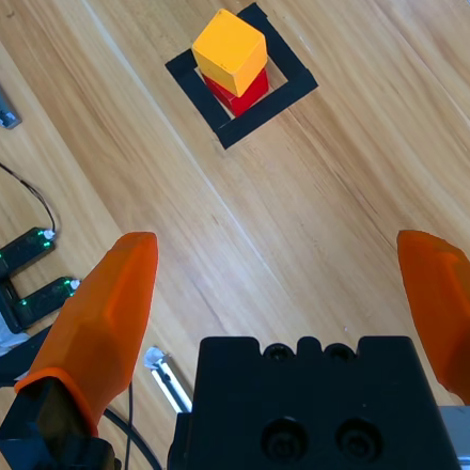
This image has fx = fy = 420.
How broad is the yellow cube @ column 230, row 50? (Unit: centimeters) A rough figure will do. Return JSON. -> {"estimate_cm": 5}
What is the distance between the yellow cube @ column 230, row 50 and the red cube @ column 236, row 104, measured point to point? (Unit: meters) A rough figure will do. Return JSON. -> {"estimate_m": 0.06}
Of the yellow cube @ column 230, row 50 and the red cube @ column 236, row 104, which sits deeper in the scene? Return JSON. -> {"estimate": "red cube"}
